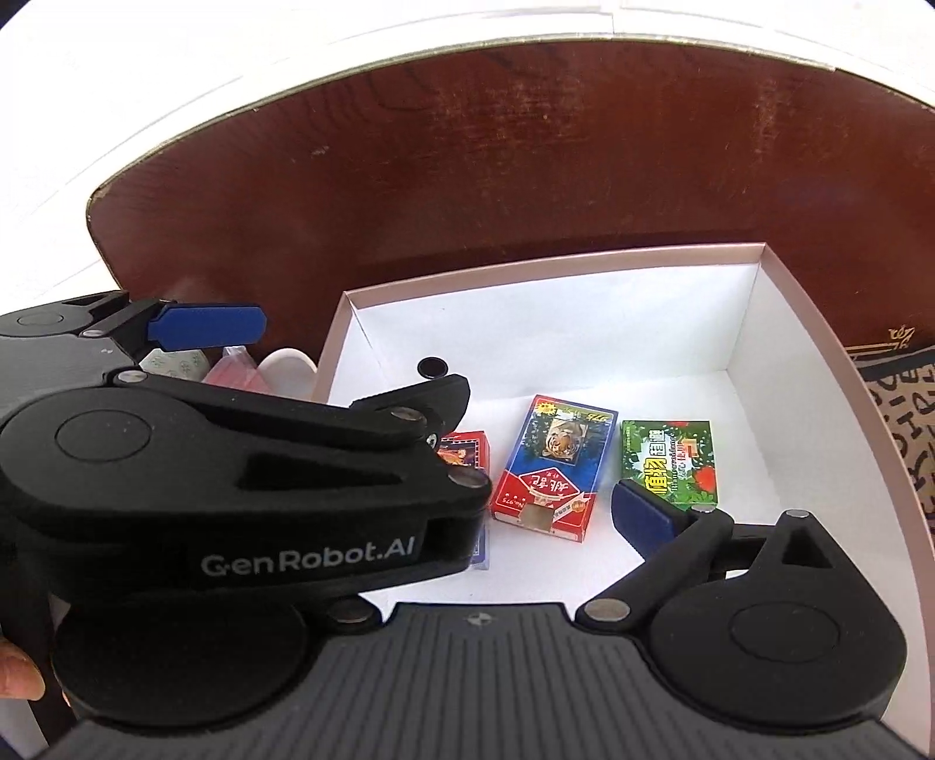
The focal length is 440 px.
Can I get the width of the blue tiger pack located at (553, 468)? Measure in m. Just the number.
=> 0.059
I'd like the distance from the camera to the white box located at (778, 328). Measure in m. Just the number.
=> 0.216
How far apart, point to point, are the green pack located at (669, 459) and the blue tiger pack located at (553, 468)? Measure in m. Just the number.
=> 0.073
